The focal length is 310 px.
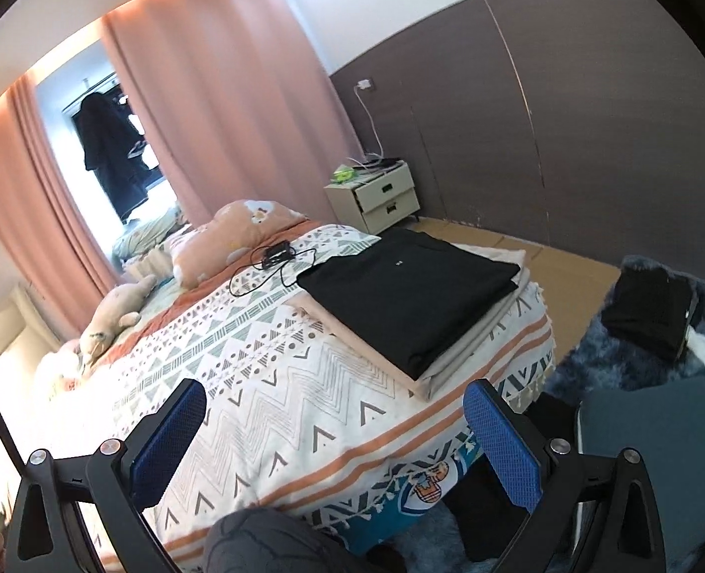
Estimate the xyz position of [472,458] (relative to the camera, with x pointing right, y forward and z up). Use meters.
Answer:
(0.200, 0.443, -0.281)

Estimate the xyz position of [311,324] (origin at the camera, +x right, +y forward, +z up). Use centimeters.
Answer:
(-8.0, 62.4, -7.5)

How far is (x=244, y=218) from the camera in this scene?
1144 mm

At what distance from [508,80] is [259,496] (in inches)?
62.87

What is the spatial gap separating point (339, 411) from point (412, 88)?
5.593 ft

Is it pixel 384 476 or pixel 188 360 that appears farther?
pixel 188 360

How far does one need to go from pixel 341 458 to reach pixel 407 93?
5.920 feet

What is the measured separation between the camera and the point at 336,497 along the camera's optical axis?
363 mm

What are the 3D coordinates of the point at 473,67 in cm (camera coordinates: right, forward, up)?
(57.0, 114.4, 102.1)

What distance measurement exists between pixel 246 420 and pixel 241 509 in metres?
0.16

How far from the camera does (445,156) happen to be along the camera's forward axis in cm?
163.0

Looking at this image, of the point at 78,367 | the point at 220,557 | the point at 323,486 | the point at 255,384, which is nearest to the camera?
the point at 220,557

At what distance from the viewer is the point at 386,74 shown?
1574mm

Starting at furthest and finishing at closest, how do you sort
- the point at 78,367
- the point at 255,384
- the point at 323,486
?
the point at 78,367, the point at 255,384, the point at 323,486

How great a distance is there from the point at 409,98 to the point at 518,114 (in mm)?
679

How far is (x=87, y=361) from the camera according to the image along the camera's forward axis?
3.157 ft

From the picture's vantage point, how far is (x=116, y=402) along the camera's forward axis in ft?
2.19

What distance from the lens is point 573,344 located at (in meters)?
0.82

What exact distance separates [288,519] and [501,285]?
0.44m

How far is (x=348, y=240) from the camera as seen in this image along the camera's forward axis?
0.91 meters

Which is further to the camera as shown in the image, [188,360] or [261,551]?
[188,360]

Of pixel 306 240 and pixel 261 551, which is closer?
pixel 261 551

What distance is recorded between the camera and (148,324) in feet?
3.33
